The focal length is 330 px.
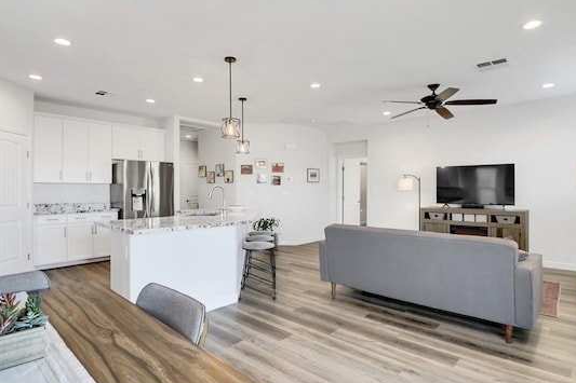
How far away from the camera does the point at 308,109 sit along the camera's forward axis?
6063 millimetres

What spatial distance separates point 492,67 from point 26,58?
5.30 metres

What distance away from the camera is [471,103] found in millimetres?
4220

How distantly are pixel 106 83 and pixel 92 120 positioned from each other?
1.57 meters

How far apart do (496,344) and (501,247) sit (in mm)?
807

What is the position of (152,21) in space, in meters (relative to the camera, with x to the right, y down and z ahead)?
(-1.15, -1.45, 2.83)

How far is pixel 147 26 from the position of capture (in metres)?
2.93

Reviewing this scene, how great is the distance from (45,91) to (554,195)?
800cm

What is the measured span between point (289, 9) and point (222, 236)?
7.58 ft

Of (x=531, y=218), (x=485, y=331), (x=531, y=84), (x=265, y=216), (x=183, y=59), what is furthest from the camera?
(x=265, y=216)

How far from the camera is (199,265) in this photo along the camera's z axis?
3438 mm

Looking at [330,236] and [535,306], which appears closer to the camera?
[535,306]

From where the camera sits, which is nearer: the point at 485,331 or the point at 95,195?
the point at 485,331

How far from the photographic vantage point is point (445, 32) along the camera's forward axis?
3040mm

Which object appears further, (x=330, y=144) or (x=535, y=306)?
(x=330, y=144)

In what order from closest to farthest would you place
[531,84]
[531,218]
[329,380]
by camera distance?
1. [329,380]
2. [531,84]
3. [531,218]

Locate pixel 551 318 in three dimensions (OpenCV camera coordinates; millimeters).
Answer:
(2609, 1261, 3230)

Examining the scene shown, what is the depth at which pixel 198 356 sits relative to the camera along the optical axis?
2.96 feet

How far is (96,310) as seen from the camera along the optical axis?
3.94 ft

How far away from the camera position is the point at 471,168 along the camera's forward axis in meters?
5.96

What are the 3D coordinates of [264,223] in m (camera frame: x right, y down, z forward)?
(-0.50, 0.69, 7.03)

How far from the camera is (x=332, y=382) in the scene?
86.8 inches

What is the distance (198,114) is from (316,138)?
2926 mm
